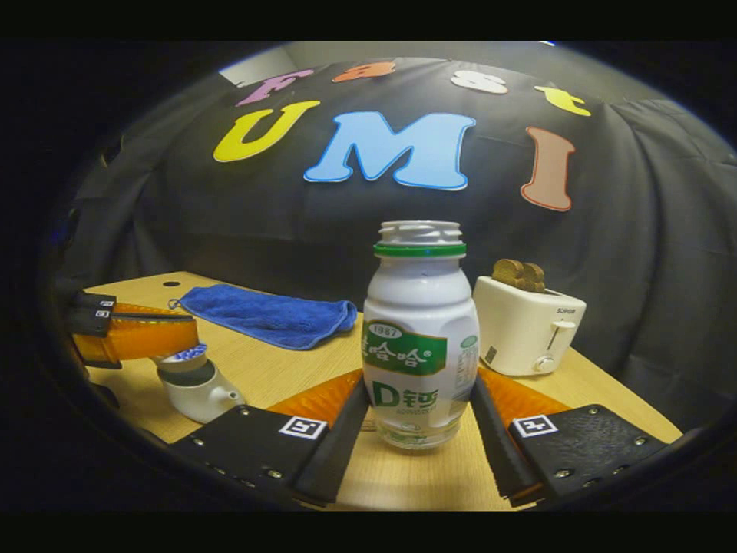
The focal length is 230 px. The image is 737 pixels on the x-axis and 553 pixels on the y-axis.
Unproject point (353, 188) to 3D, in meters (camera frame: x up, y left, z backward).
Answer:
(0.213, 0.038, -0.462)

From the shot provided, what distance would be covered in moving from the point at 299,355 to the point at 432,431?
0.238m

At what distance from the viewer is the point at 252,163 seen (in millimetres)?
508

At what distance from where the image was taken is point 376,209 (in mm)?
462

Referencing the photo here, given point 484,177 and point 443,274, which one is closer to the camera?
point 443,274

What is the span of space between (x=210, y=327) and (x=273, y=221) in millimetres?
321

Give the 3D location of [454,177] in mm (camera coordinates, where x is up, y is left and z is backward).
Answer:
(238, -167, -412)

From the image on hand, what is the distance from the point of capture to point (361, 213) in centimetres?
47.0

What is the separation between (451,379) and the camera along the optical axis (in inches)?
3.71

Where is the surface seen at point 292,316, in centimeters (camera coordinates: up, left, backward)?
(-7.4, 13.4, -38.0)

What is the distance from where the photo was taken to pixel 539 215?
383mm

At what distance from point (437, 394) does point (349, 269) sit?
42.1 cm

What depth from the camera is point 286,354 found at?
29.6cm

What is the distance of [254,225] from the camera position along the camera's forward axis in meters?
0.536

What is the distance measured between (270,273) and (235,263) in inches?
5.71

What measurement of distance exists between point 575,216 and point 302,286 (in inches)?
27.05

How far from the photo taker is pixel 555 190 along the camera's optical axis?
35.5 centimetres

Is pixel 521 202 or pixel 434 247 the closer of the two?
pixel 434 247

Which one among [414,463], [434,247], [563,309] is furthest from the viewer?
[563,309]

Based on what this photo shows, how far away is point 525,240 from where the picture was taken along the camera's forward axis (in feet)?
1.329

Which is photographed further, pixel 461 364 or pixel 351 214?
pixel 351 214

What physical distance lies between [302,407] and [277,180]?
571mm

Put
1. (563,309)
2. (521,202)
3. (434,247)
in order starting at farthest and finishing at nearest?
(521,202) → (563,309) → (434,247)
